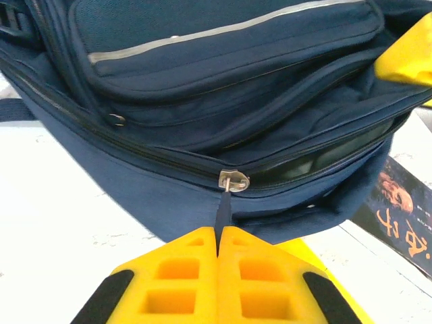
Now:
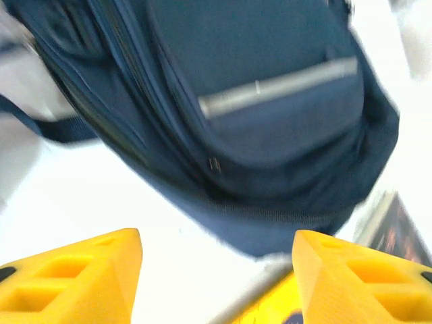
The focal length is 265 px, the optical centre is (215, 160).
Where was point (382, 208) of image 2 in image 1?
hidden
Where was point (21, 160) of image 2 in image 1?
out of view
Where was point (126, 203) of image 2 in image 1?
[23, 230]
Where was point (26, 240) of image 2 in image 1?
out of view
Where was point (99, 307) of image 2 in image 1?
on the gripper
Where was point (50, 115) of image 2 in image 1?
out of view
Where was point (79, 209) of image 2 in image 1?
out of view
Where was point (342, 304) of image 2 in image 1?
on the gripper
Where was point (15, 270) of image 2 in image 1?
on the gripper
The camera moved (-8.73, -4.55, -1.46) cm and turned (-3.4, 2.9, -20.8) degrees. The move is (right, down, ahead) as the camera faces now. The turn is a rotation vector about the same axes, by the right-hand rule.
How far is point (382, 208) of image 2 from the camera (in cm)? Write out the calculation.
Match in image 1: hidden, so can't triangulate
Estimated depth ≈ 36.4 cm
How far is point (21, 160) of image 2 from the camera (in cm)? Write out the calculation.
Match in image 1: out of view, so can't triangulate
Estimated depth ≈ 16.6 cm
